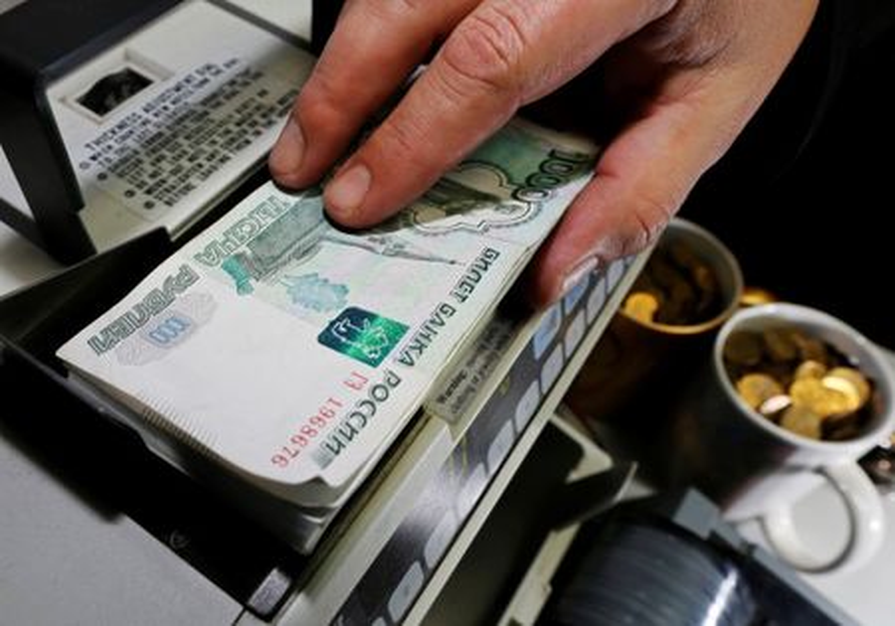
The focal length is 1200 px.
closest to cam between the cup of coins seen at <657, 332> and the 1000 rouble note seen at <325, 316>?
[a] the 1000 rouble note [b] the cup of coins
a
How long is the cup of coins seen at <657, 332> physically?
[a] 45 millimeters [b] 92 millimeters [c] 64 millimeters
b
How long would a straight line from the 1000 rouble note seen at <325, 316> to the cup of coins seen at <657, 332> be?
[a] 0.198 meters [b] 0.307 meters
a
